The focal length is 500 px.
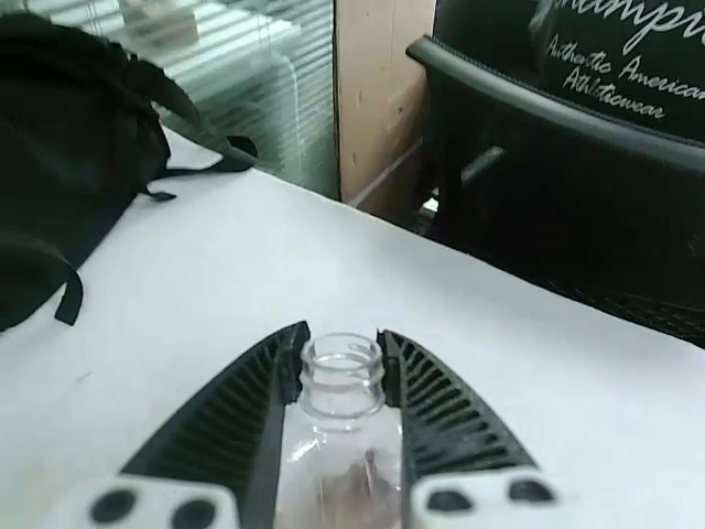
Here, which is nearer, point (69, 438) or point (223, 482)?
point (223, 482)

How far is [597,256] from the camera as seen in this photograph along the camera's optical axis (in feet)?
1.901

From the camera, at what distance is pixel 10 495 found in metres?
0.373

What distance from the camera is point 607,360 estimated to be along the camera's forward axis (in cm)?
47.2

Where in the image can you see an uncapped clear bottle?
(343,381)

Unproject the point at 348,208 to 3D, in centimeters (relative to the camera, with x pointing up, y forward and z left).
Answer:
(7.3, 64.4, 1.7)

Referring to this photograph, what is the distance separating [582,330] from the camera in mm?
500

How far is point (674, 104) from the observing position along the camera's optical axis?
0.742 metres

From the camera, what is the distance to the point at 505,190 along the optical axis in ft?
1.932

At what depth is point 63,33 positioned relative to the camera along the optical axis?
0.560m

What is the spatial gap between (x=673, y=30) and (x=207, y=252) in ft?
2.341

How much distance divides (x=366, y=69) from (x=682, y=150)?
3.277ft

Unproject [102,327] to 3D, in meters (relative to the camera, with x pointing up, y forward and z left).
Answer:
(-0.062, 0.496, 0.257)

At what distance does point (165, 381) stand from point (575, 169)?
0.434m

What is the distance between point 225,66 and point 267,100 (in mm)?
144

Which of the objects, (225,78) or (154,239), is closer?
(154,239)

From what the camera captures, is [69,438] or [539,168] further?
[539,168]

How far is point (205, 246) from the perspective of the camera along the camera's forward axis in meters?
0.588
